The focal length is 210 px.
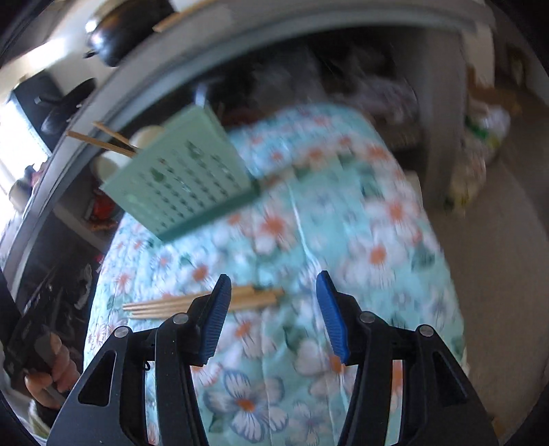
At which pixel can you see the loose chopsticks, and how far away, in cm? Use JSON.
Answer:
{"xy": [164, 305], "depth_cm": 22.9}

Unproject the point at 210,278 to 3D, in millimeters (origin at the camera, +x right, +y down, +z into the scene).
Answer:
(-71, 59, 229)

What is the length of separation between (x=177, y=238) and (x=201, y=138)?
16.1cm

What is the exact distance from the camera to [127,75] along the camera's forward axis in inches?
9.50

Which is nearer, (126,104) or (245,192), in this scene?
(245,192)

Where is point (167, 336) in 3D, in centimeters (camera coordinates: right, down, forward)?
(-3.9, 4.1, 6.4)

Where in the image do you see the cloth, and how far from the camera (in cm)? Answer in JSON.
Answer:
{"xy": [343, 240], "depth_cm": 20.3}

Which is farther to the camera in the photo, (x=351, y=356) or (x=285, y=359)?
(x=285, y=359)

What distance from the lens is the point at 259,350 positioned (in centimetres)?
16.2

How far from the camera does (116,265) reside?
1.077 feet

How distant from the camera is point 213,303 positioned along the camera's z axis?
3.58 inches

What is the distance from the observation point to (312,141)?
30.0 cm

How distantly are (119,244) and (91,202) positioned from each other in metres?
0.67

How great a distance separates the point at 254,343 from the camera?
0.17 m

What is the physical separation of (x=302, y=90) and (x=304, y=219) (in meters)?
0.43

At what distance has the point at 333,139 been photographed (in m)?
0.29

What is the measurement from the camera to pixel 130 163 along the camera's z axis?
0.671 feet

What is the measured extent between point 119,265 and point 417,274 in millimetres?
459

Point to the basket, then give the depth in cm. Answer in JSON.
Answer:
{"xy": [181, 178], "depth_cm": 23.9}

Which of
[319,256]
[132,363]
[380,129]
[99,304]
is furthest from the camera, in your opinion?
[380,129]
